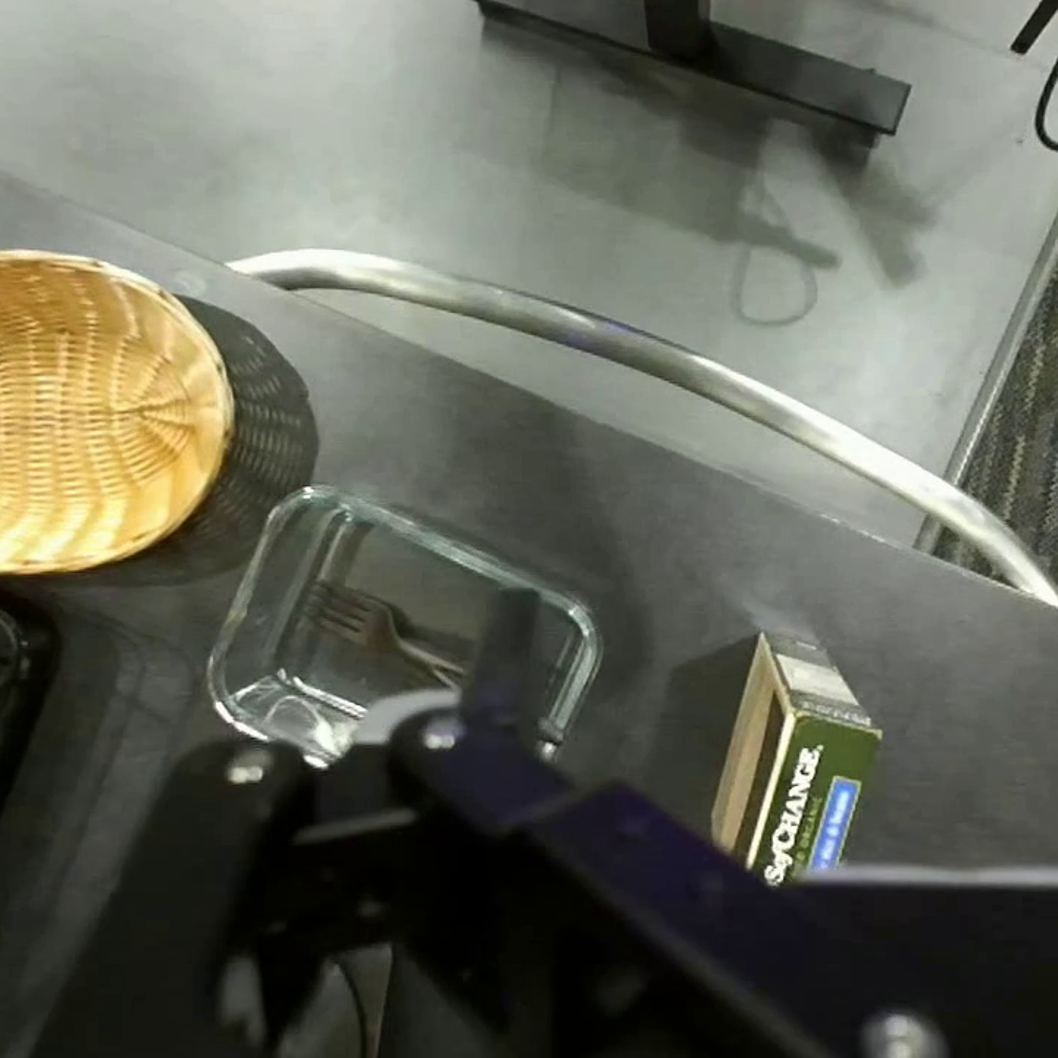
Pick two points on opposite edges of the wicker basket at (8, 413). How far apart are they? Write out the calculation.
Actual size: about 16.1 cm
Edge pixels: (8, 252), (8, 575)
Size in the image = 575 - 252 = 323 px
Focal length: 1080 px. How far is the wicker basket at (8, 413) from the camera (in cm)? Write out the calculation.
Distance from the camera = focal length * actual size / size in the image = 1080 * 16.1 / 323 = 53.8 cm
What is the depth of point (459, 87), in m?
1.459
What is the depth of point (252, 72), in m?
1.469
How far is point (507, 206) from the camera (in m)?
1.469
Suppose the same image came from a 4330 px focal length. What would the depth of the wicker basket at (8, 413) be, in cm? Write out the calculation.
Distance from the camera = focal length * actual size / size in the image = 4330 * 16.1 / 323 = 215.8 cm
